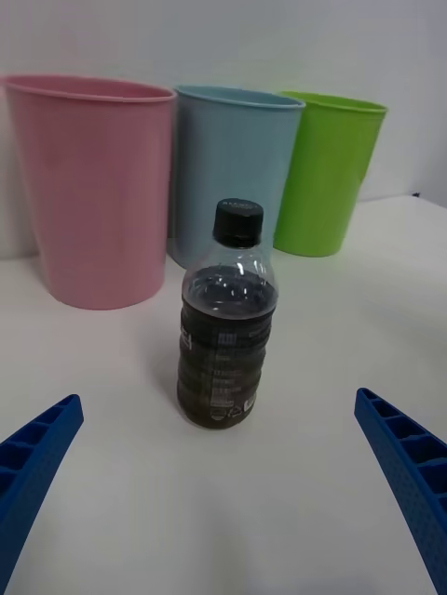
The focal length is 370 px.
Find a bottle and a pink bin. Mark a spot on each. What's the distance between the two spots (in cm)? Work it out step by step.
Bottle: at (228, 307), depth ≈ 23.6 cm
Pink bin: at (97, 174), depth ≈ 33.6 cm
Gap across the image ≈ 17.0 cm
Depth gap = 33.6 - 23.6 = 10.0 cm
Total distance = sqrt(gap across the image^2 + depth gap^2) = sqrt(17.0^2 + 10.0^2) = 19.7 cm
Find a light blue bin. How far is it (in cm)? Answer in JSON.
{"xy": [218, 143], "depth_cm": 41.0}
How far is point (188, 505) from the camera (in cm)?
24.5
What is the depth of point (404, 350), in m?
0.406
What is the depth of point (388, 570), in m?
0.225
